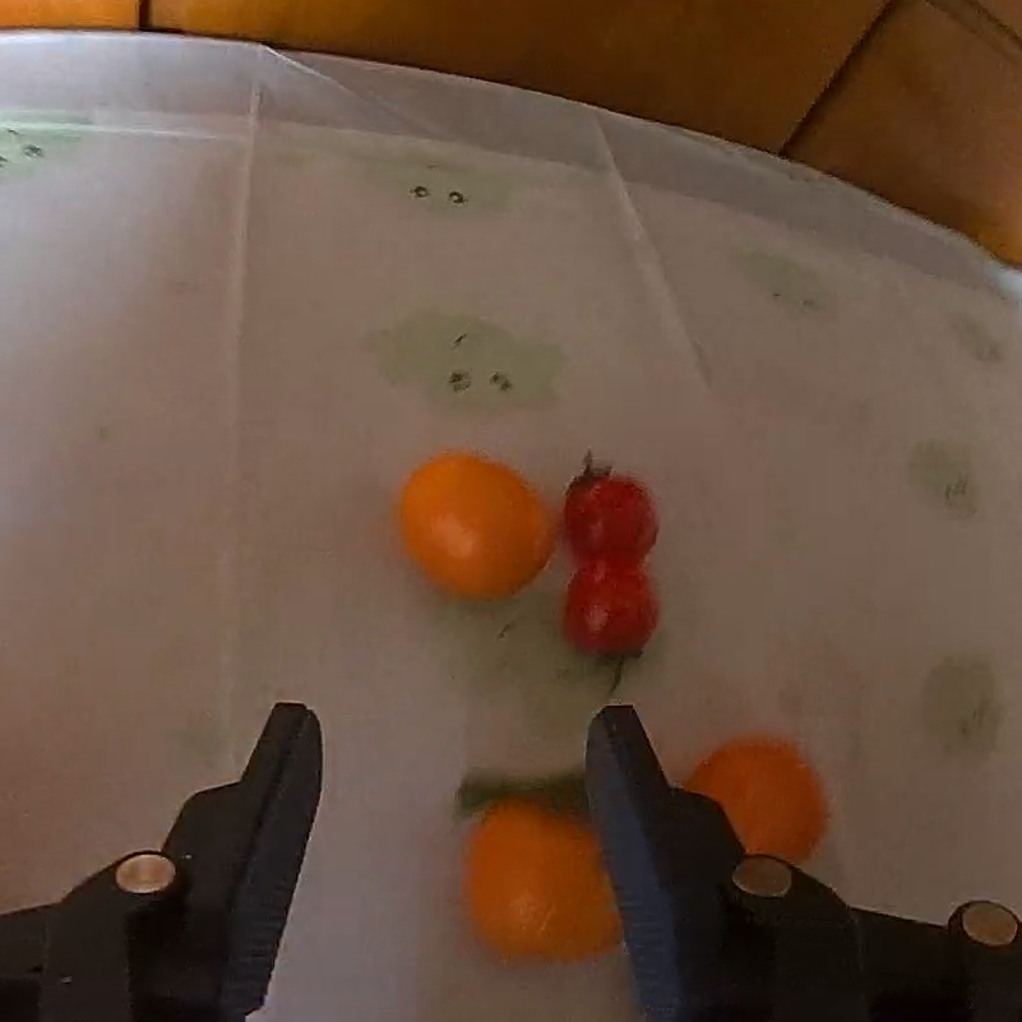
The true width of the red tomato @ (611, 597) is 2.6 centimetres.
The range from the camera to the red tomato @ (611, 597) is 20.3 centimetres.
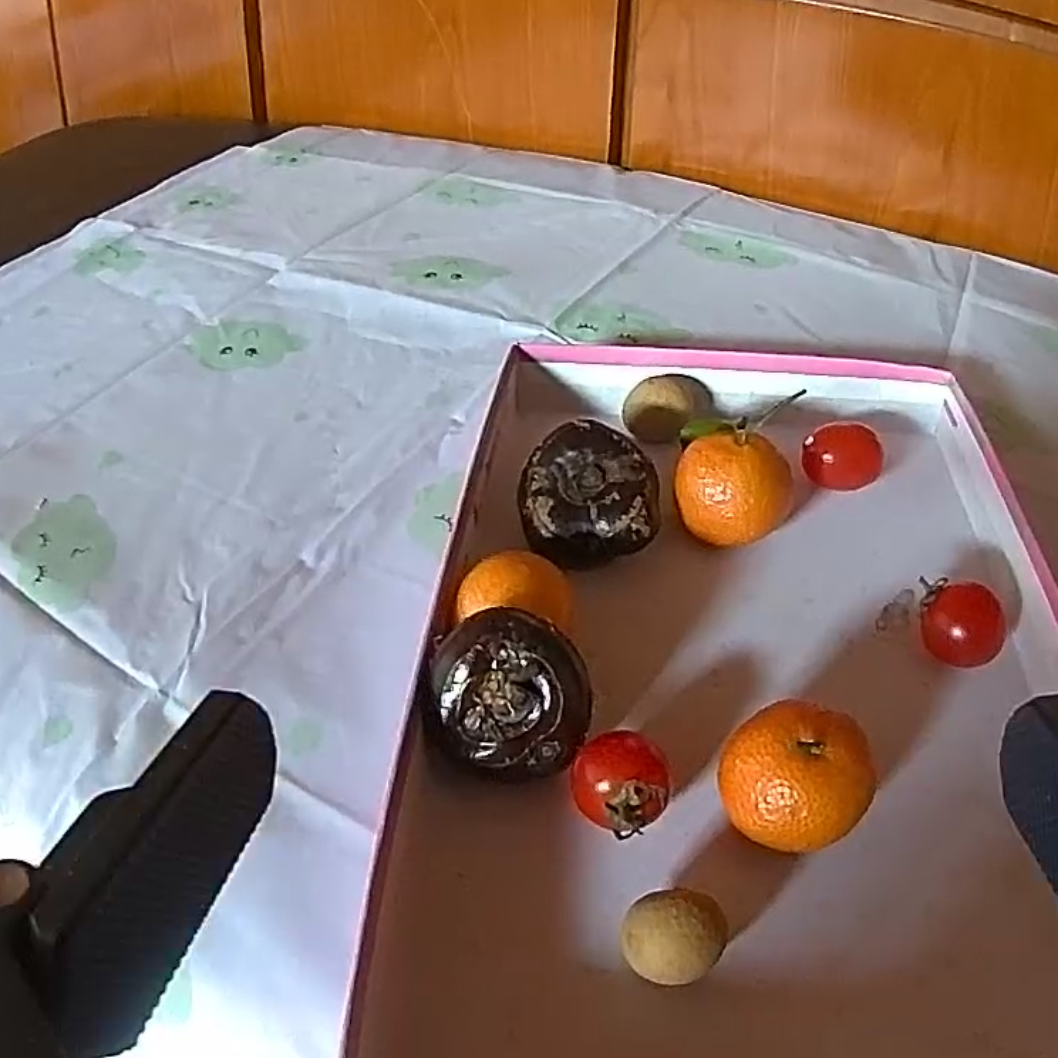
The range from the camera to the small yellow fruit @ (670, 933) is 17.2 centimetres.
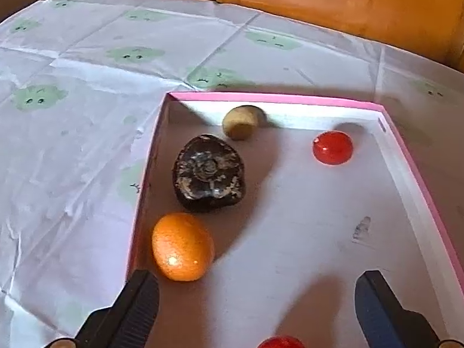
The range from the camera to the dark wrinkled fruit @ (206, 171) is 23.3 centimetres.
